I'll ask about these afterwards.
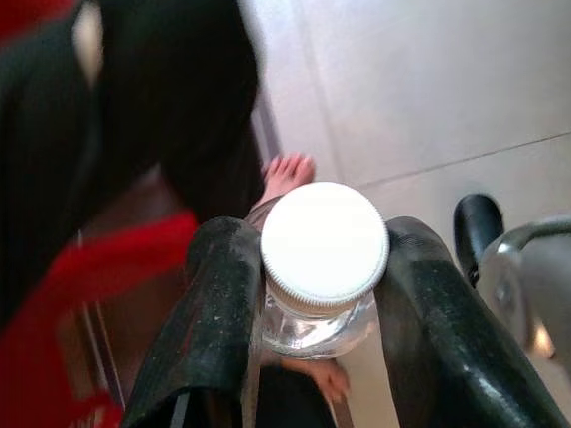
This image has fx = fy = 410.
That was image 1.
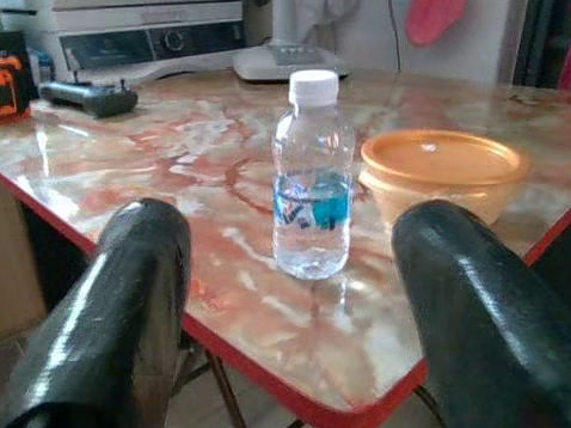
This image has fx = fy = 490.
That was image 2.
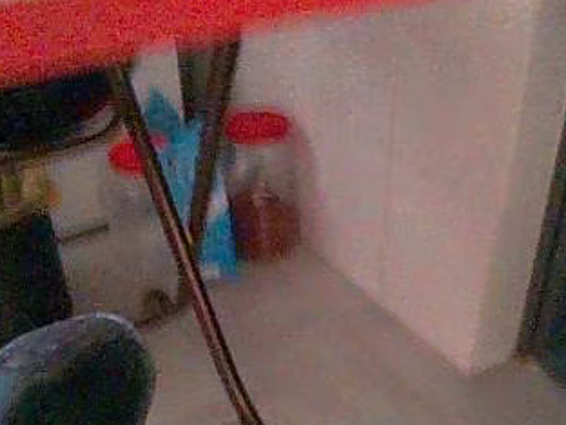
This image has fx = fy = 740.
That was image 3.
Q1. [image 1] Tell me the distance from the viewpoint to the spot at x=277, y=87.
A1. Approximately 27.3 in

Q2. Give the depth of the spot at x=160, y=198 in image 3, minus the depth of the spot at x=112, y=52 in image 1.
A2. 21.8 in

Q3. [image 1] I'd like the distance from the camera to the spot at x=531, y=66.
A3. Approximately 23.3 in

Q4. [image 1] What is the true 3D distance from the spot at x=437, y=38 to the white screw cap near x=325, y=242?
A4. Approximately 25.4 in

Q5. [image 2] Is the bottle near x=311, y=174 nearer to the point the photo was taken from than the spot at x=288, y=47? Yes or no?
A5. Yes

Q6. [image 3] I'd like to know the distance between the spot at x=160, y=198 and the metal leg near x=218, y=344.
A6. Approximately 6.7 in

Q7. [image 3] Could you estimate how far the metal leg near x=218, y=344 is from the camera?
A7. Approximately 31.4 in

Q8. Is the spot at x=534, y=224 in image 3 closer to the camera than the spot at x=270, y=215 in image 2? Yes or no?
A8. No

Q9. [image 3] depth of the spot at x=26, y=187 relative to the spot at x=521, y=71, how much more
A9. Approximately 12.9 in

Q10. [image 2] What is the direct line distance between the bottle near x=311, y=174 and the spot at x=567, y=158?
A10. Approximately 15.8 in

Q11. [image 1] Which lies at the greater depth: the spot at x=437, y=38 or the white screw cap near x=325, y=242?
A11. The spot at x=437, y=38

